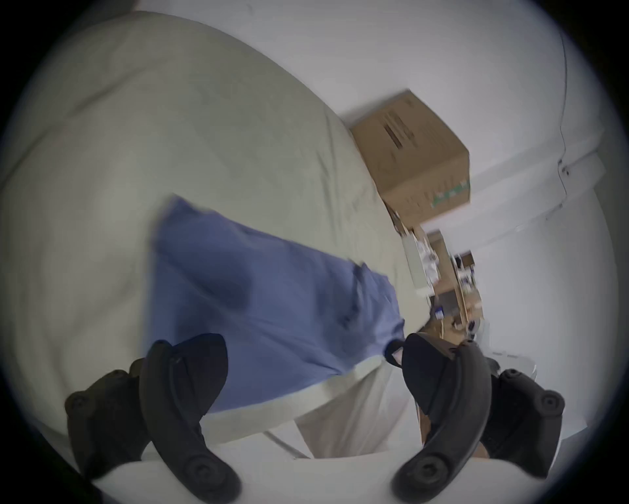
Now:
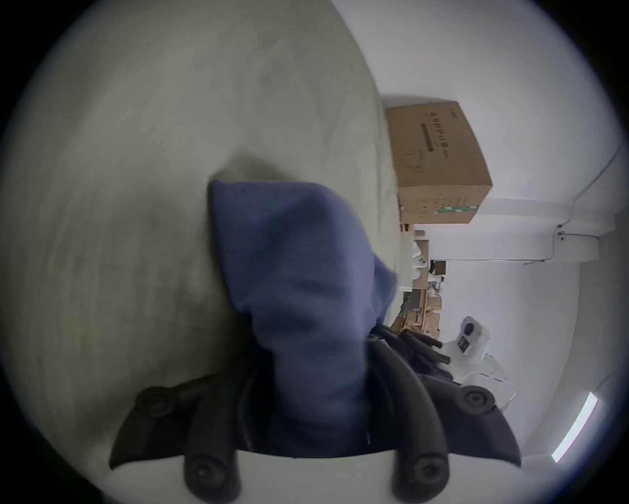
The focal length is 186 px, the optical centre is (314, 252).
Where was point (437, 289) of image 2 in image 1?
[472, 283]
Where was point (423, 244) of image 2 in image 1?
[438, 243]
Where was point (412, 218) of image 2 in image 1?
[413, 220]
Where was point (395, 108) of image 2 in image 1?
[357, 123]
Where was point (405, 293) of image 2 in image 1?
[430, 298]
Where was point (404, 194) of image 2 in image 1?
[391, 199]
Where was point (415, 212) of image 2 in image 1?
[413, 213]
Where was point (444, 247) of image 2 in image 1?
[460, 237]
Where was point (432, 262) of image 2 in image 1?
[457, 257]
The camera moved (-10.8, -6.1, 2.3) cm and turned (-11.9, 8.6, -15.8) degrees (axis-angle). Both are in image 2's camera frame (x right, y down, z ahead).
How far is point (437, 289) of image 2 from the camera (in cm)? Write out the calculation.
Same point in image 1: (472, 283)
Lens distortion: too large to triangulate
Depth ≈ 247.4 cm
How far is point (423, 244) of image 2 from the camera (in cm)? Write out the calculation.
Same point in image 1: (438, 243)
Lens distortion: too large to triangulate
Depth ≈ 171.2 cm
